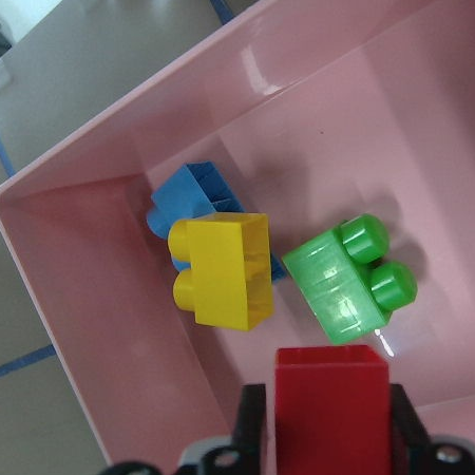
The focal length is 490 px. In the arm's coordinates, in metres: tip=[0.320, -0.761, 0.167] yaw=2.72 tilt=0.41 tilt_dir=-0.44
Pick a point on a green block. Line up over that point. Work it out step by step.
Green block: at (354, 291)
Spot straight below the gripper: (321, 413)
Offset right in the picture ≈ -0.025 m (measured parallel to the ground, though from here the point appears right of the landing spot)
Offset up in the picture ≈ 0.012 m
Picture right, in the arm's axes = (cos(yaw), sin(yaw)) = (cos(2.72), sin(2.72)) = (-0.912, 0.409)
Picture up, in the arm's axes = (-sin(yaw), cos(yaw)) = (-0.409, -0.912)
Move = offset right · picture right + offset up · picture up = -0.025 · (-0.912, 0.409) + 0.012 · (-0.409, -0.912) = (0.018, -0.021) m
New position = tip + move = (0.320, -0.761) + (0.018, -0.021) = (0.338, -0.782) m
Distance to move = √(0.018² + (-0.021)²) = 0.028 m
Lined up to begin with (within 0.02 m)? 0.028 ≥ 0.02, so no
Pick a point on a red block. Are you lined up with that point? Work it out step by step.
Red block: at (333, 399)
Spot straight below the gripper: (321, 413)
Offset right in the picture ≈ 0.009 m
Offset up in the picture ≈ 0.012 m
Picture right, in the arm's axes = (cos(yaw), sin(yaw)) = (cos(2.72), sin(2.72)) = (-0.912, 0.409)
Picture up, in the arm's axes = (-sin(yaw), cos(yaw)) = (-0.409, -0.912)
Move = offset right · picture right + offset up · picture up = 0.009 · (-0.912, 0.409) + 0.012 · (-0.409, -0.912) = (-0.013, -0.007) m
New position = tip + move = (0.320, -0.761) + (-0.013, -0.007) = (0.307, -0.768) m
Distance to move = √((-0.013)² + (-0.007)²) = 0.015 m
Lined up (within 0.02 m)? 0.015 < 0.02, so yes
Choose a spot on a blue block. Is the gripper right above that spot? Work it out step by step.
Blue block: at (196, 191)
Spot straight below the gripper: (321, 413)
Offset right in the picture ≈ -0.128 m
Offset up in the picture ≈ 0.071 m
Picture right, in the arm's axes = (cos(yaw), sin(yaw)) = (cos(2.72), sin(2.72)) = (-0.912, 0.409)
Picture up, in the arm's axes = (-sin(yaw), cos(yaw)) = (-0.409, -0.912)
Move = offset right · picture right + offset up · picture up = -0.128 · (-0.912, 0.409) + 0.071 · (-0.409, -0.912) = (0.088, -0.117) m
New position = tip + move = (0.320, -0.761) + (0.088, -0.117) = (0.408, -0.878) m
Distance to move = √(0.088² + (-0.117)²) = 0.146 m
Lined up (within 0.02 m)? 0.146 ≥ 0.02, so no
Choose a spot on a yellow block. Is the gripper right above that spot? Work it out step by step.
Yellow block: at (225, 288)
Spot straight below the gripper: (321, 413)
Offset right in the picture ≈ -0.093 m
Offset up in the picture ≈ 0.015 m
Picture right, in the arm's axes = (cos(yaw), sin(yaw)) = (cos(2.72), sin(2.72)) = (-0.912, 0.409)
Picture up, in the arm's axes = (-sin(yaw), cos(yaw)) = (-0.409, -0.912)
Move = offset right · picture right + offset up · picture up = -0.093 · (-0.912, 0.409) + 0.015 · (-0.409, -0.912) = (0.079, -0.052) m
New position = tip + move = (0.320, -0.761) + (0.079, -0.052) = (0.399, -0.813) m
Distance to move = √(0.079² + (-0.052)²) = 0.095 m
Lined up (within 0.02 m)? 0.095 ≥ 0.02, so no
